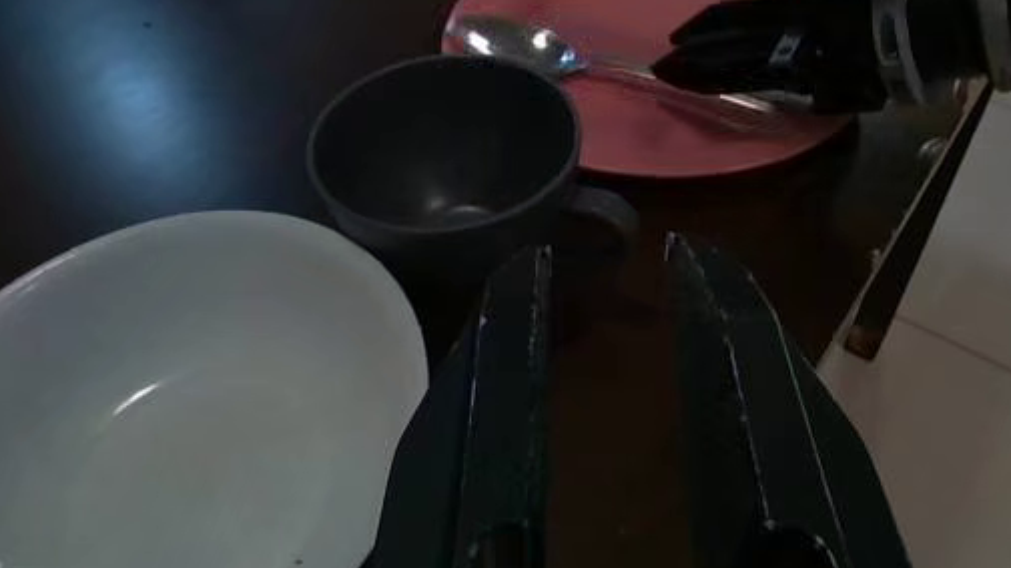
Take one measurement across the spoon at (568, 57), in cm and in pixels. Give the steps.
True size ≈ 16.6 cm
Opposite edges: (451, 24), (767, 115)
Size in the image = sqrt((767 - 451)^2 + (115 - 24)^2) = 329 px
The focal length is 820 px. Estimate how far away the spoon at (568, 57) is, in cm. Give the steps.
Distance = focal length * true size / size in the image = 820 * 16.6 / 329 = 41.4 cm
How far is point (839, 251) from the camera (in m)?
0.314
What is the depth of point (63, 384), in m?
0.258
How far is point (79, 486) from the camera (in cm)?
24.7
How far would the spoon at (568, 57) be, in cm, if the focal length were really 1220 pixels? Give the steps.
Distance = focal length * true size / size in the image = 1220 * 16.6 / 329 = 61.6 cm
